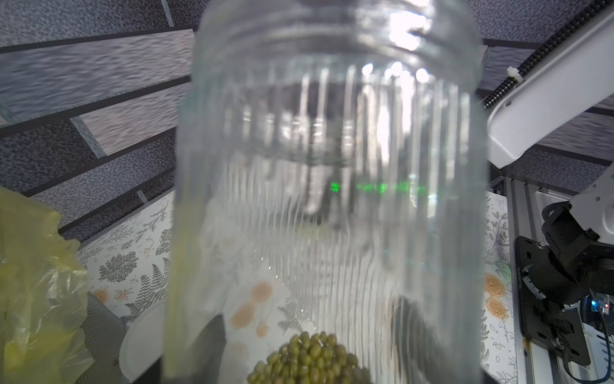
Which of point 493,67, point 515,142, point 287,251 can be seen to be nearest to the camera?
point 287,251

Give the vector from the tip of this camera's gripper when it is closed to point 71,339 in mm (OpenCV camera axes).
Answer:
(-180, 54, 66)

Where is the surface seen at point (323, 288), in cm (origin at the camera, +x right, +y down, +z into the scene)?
(0.5, 3.7, 8.7)

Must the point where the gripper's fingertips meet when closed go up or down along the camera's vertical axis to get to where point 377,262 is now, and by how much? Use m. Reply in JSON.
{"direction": "up", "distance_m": 0.023}

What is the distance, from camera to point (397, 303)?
0.284 ft

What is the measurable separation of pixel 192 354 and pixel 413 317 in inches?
3.08

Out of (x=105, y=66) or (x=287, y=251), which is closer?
(x=287, y=251)

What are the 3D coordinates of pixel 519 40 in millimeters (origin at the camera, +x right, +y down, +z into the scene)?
(426, -287, 437)

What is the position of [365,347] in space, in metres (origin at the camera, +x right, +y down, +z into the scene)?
(0.020, 0.053, 0.079)

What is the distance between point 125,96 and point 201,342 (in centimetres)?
55.0

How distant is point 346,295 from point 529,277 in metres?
0.466

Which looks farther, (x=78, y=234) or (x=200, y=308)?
(x=78, y=234)

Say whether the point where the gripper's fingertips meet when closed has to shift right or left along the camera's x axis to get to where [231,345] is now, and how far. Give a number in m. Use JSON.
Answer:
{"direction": "left", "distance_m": 0.028}

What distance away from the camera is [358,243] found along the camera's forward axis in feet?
0.296

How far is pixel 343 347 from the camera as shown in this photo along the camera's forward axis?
0.080 metres

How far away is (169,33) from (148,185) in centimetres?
32.8

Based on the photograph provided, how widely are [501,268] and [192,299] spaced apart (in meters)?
0.510

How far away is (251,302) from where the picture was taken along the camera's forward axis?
0.288 ft

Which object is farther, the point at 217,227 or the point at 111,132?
the point at 111,132

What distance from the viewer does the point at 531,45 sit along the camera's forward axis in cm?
43.1

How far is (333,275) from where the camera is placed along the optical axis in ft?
0.288

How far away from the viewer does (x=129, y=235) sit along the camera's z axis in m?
0.441

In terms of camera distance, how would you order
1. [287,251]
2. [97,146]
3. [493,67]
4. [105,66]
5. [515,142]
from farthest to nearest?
[493,67] > [97,146] > [105,66] > [515,142] > [287,251]

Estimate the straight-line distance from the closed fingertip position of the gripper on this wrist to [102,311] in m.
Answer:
0.360

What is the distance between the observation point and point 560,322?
1.040 feet

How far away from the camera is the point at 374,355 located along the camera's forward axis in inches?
3.07

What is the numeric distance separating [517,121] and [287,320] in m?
0.263
